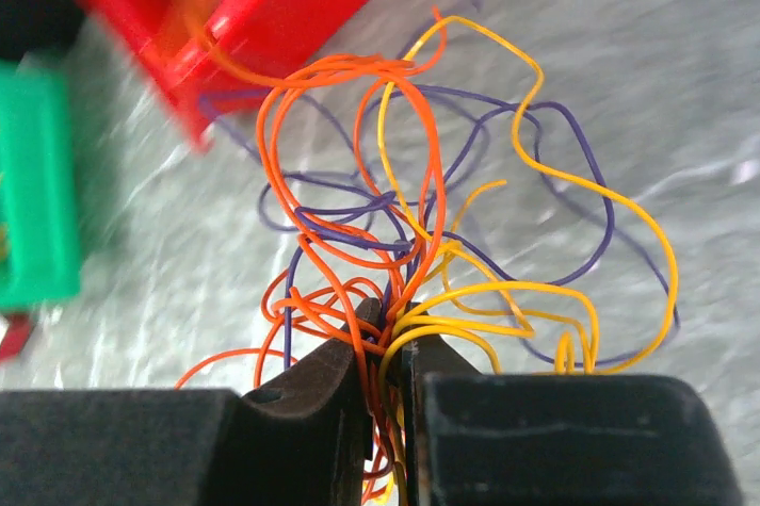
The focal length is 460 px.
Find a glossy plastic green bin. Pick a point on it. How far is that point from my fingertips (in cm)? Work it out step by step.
Where the fingertips would meet: at (394, 311), depth ≈ 14.9 cm
Glossy plastic green bin: at (26, 153), depth ≈ 23.4 cm
Ahead = object depth - fingertip depth = 23.4 - 14.9 = 8.5 cm
Right of the fingertips ≈ -19.2 cm
Down from the fingertips ≈ -7.0 cm
Distance = √(ahead² + right² + down²) = √(8.5² + (-19.2)² + (-7.0)²) = 22.1 cm
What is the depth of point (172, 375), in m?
0.287
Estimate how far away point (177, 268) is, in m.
0.273
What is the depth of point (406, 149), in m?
0.232
